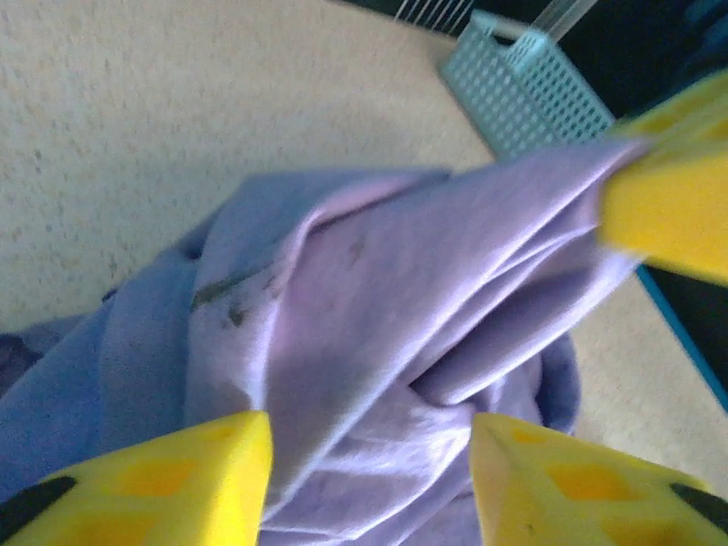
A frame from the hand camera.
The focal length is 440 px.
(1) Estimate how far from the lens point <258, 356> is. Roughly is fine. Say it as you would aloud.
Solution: Nine centimetres.
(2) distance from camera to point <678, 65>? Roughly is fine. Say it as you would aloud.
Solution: Sixty-one centimetres.
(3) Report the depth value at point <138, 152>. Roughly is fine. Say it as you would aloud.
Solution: Thirty centimetres.
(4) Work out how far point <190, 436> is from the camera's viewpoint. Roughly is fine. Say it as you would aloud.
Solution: Eight centimetres.
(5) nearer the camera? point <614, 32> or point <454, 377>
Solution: Point <454, 377>.
